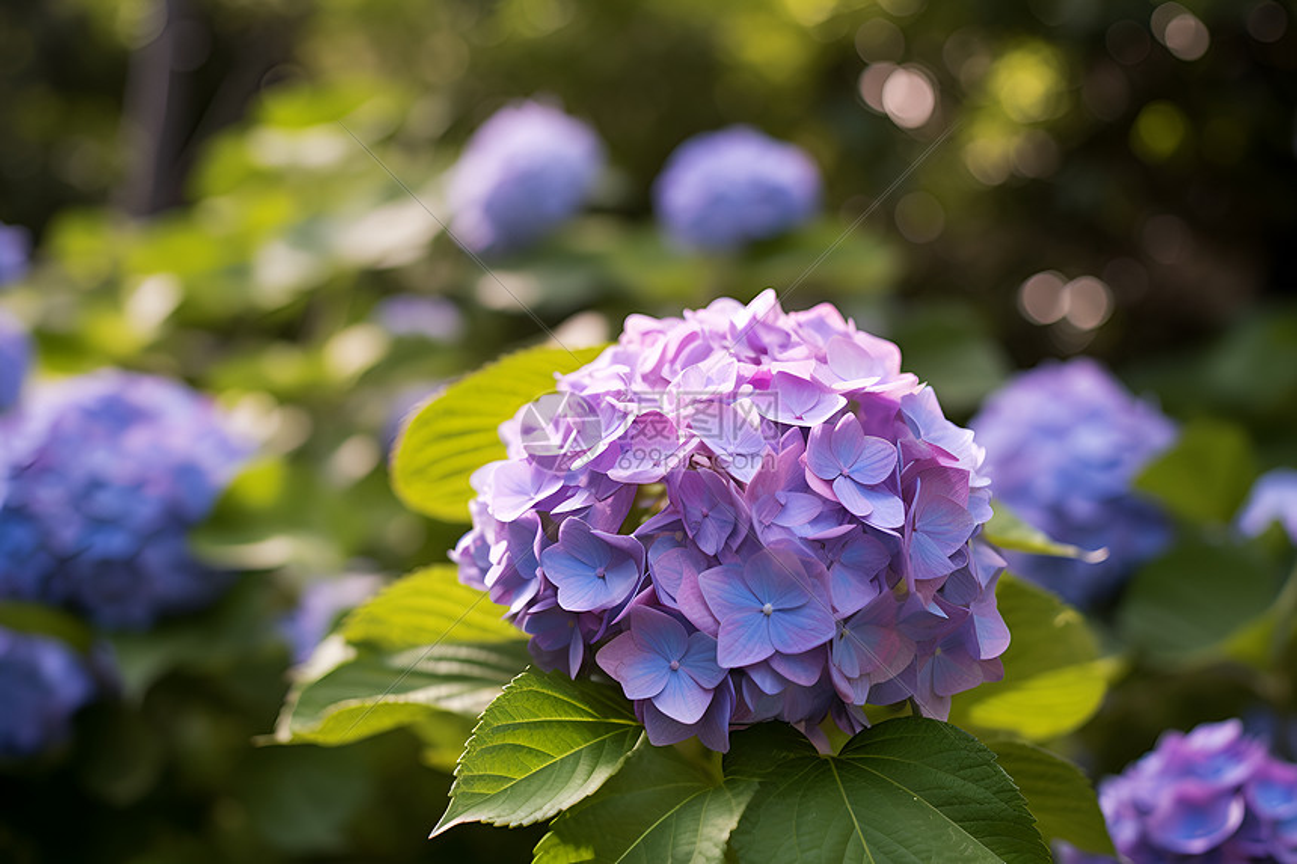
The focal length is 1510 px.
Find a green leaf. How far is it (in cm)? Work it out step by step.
Pixel: (395, 689)
Endpoints: (281, 713), (528, 659)
Span in pixels = sqrt((528 - 281)**2 + (713 - 659)**2) = 253 px
Physical span ~ 8.5 cm
Distance from the camera = focal length * physical span / span in pixels = 1510 * 8.5 / 253 = 50.7 cm
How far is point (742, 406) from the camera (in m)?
0.447
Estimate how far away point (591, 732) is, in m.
0.447
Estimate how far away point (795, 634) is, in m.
0.430
